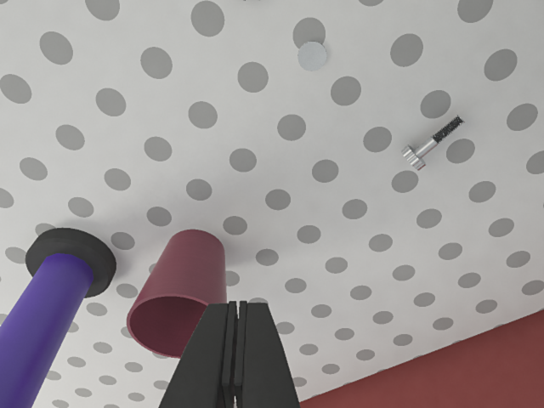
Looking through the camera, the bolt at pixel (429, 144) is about 35 cm away.
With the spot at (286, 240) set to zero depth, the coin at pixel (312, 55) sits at -11 cm.
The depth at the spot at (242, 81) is 33 cm.
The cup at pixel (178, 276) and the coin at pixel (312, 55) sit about 22 cm from each other.
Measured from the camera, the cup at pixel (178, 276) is 35 cm away.
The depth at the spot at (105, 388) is 60 cm.
